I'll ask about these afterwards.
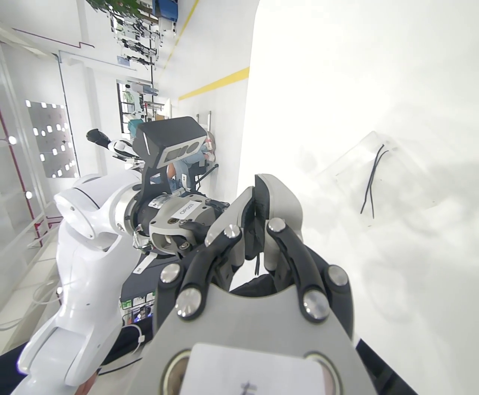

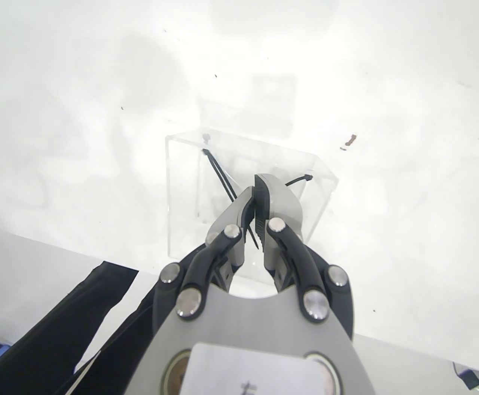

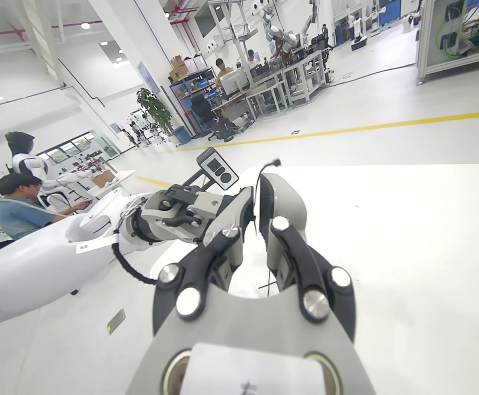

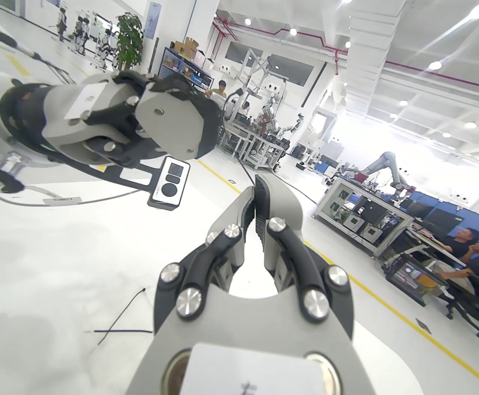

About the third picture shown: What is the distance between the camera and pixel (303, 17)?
439 centimetres
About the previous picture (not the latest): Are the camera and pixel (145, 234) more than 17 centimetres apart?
yes
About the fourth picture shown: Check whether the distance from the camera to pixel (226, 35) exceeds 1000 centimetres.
no
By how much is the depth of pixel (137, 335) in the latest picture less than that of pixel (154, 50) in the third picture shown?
389 centimetres
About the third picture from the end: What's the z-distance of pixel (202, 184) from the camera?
14 centimetres
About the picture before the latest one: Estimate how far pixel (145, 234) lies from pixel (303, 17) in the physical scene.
629 centimetres
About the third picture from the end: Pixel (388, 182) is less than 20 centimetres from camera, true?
yes
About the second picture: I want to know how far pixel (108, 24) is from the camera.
10 centimetres
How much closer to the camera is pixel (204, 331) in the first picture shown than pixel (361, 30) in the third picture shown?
482 centimetres
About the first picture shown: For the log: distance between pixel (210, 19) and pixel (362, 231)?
335 centimetres
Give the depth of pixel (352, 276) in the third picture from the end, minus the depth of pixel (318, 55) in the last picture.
-524 centimetres
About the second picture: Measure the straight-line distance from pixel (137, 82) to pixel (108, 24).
3 centimetres
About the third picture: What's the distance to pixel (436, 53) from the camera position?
204 centimetres
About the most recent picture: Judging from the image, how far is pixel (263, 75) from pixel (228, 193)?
366 centimetres
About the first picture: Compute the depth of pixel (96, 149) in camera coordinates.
476 centimetres
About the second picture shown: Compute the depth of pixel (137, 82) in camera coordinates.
12 centimetres
